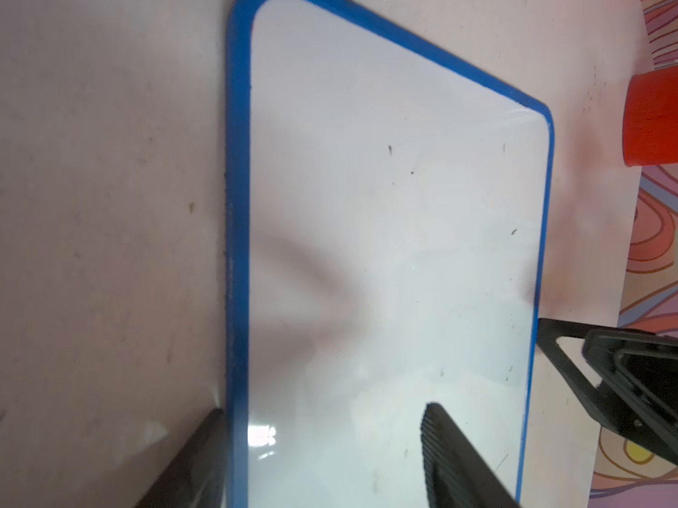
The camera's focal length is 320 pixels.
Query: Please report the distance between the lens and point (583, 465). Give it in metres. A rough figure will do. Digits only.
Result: 0.45
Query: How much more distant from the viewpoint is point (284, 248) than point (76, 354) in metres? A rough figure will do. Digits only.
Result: 0.03
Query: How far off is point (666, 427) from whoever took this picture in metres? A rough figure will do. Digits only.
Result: 0.18
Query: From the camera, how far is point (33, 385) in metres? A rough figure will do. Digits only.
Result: 0.06
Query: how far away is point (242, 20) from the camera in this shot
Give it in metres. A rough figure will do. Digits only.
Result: 0.08
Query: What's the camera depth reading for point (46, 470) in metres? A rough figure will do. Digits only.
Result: 0.07
